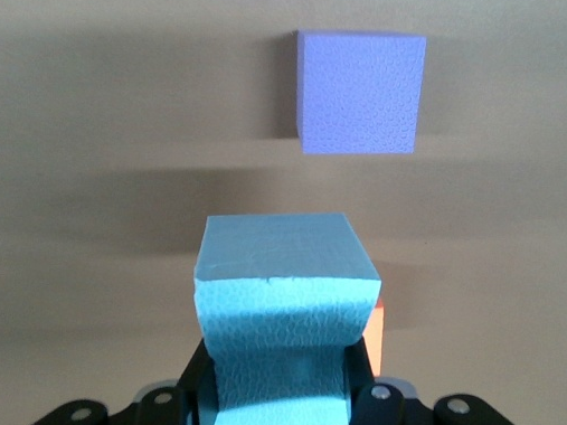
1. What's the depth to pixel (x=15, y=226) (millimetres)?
I'd say 309 millimetres.
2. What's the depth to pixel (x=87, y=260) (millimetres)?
I'd say 322 millimetres.
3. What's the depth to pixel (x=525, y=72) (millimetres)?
I'd say 266 millimetres.
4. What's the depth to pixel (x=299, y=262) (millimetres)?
I'd say 143 millimetres.
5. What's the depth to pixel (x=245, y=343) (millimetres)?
I'd say 140 millimetres.
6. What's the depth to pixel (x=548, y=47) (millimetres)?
I'd say 259 millimetres.
